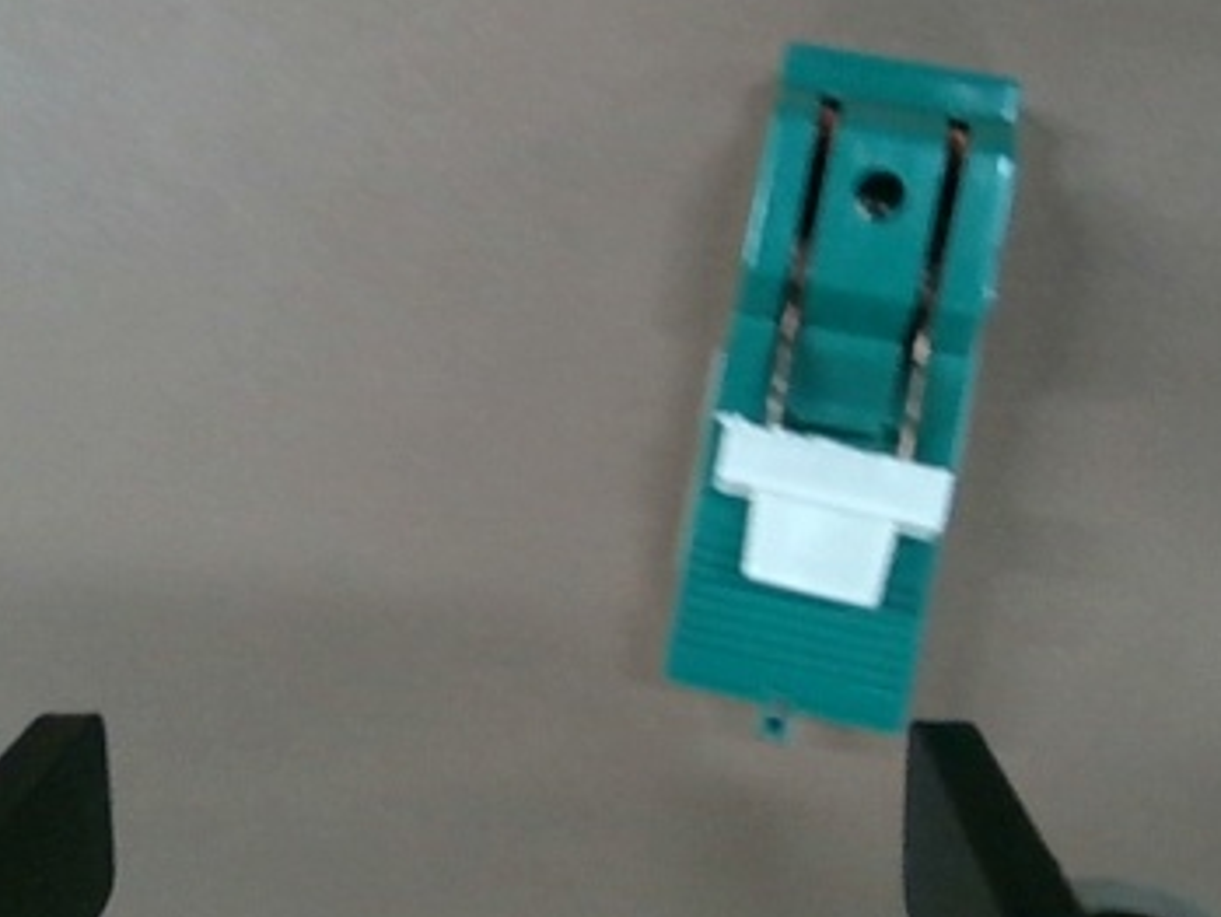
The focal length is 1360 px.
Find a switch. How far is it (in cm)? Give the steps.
Location: (858, 393)
Edge pixels: (774, 737), (907, 60)
Size in pixels = sqrt((907 - 774)^2 + (737 - 60)^2) = 690 px
Actual size ≈ 12.3 cm
Distance from the camera = focal length * actual size / size in pixels = 1360 * 12.3 / 690 = 24.2 cm
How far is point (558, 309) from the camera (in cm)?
27.7
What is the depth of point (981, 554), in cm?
26.1
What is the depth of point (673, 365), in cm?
27.2
